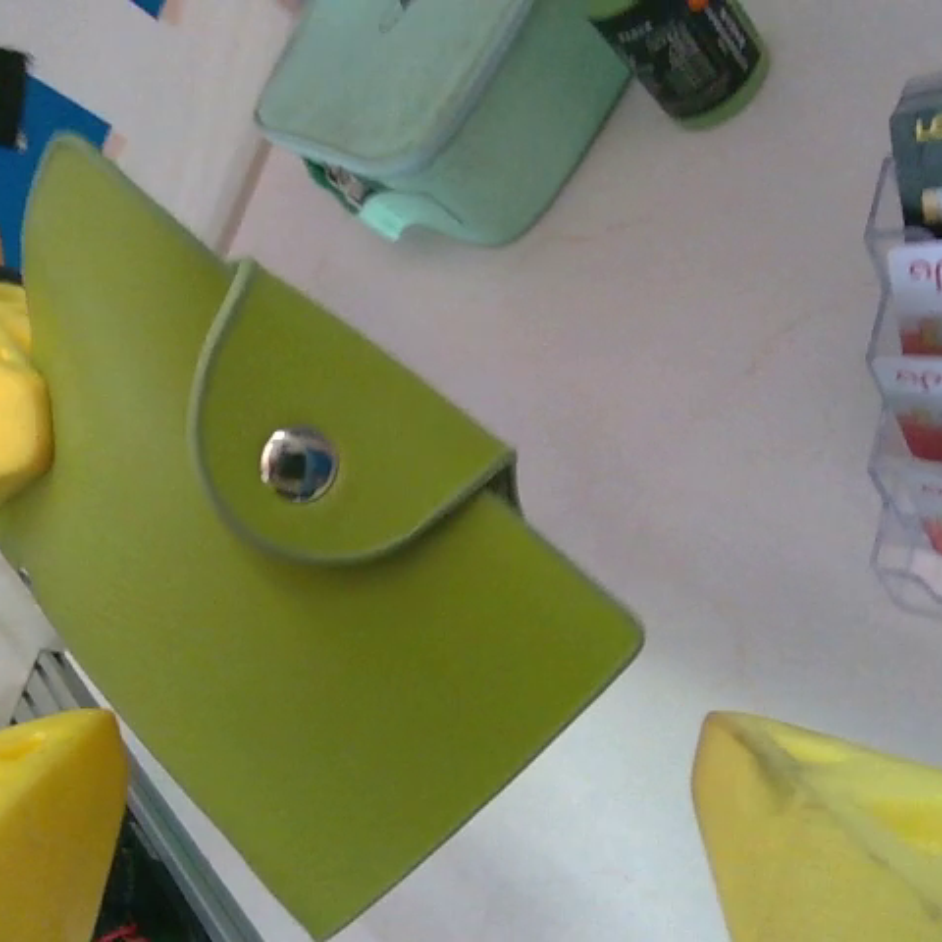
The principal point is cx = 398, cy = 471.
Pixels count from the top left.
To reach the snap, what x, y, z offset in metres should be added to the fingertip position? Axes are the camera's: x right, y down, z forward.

-0.014, -0.035, 0.008

